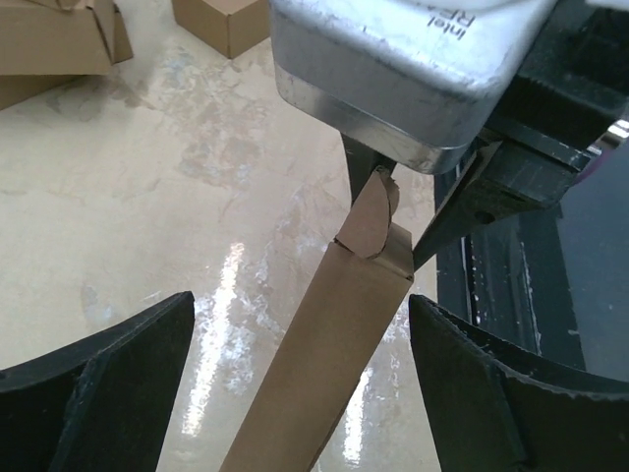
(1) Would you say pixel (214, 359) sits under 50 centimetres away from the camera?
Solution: yes
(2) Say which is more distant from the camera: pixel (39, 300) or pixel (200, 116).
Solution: pixel (200, 116)
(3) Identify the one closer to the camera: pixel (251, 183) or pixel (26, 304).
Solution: pixel (26, 304)
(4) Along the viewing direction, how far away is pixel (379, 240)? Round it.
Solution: 12 centimetres
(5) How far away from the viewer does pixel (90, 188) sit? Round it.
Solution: 39 centimetres
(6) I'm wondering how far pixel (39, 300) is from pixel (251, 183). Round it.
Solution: 22 centimetres
